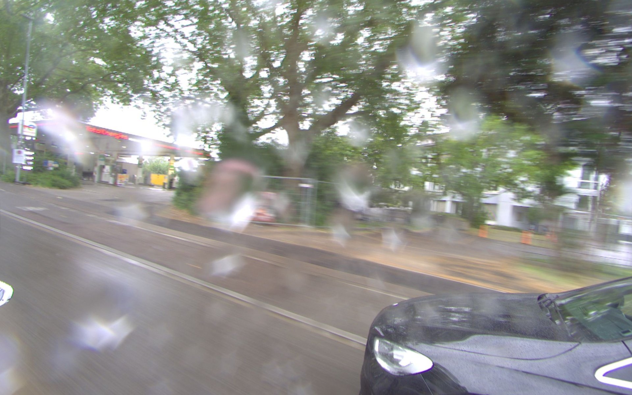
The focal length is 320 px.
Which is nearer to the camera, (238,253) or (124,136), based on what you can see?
(238,253)

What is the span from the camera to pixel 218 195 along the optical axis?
14842 mm

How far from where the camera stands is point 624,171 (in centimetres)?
779

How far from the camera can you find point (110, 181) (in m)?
35.4

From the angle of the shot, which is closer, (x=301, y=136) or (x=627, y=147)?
(x=627, y=147)

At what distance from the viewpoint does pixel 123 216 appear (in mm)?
12425

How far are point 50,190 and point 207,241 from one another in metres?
17.5

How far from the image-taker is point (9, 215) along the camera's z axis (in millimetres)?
10083

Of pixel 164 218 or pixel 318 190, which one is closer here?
pixel 164 218

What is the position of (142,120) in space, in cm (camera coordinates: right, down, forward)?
(-1593, -747, 2957)

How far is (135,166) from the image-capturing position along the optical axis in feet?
198

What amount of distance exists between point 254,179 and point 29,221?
7.30 metres

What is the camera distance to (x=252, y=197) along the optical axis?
12.8 m

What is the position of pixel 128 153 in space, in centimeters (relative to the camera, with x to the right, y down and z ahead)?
(-3156, -844, 5419)

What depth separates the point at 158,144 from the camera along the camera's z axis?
38.9m

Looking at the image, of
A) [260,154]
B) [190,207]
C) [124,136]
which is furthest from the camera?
[124,136]

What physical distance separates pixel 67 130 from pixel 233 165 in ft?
89.1

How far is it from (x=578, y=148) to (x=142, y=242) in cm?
1154

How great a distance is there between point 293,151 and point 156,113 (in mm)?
21230

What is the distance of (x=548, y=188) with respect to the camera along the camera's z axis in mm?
8737

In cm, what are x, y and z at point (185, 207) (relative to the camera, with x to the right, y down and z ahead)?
(-678, 4, 1670)

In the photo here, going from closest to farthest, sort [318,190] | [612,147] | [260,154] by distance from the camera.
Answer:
[612,147], [260,154], [318,190]

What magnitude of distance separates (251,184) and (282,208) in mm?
1661
